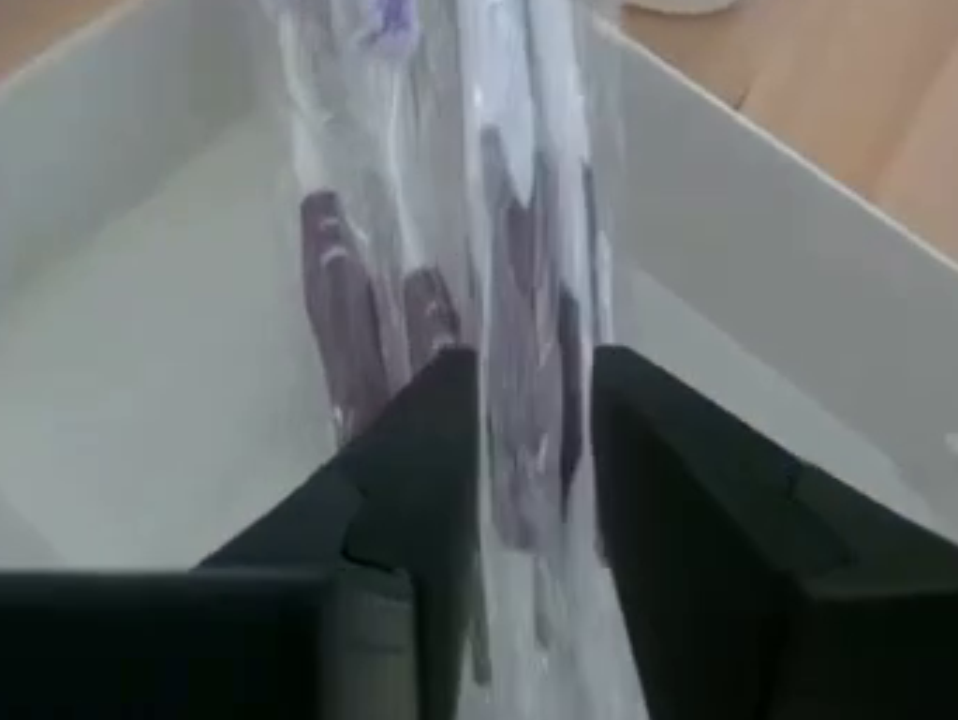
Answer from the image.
### distance from fingertips to the wrapped purple toothbrush seen at (515,161), in m?
Approx. 0.033 m.

